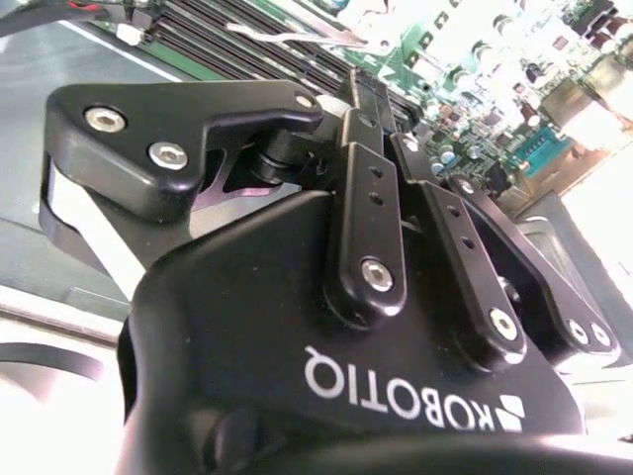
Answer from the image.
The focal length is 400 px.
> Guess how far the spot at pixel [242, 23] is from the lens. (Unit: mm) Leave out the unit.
184
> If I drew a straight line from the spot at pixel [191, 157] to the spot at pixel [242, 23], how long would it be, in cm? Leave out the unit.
14.0
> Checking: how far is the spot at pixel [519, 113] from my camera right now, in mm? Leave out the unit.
213
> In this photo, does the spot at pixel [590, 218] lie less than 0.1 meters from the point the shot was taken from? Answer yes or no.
No
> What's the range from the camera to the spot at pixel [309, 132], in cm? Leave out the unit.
10.6
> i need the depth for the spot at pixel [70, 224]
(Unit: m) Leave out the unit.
0.081
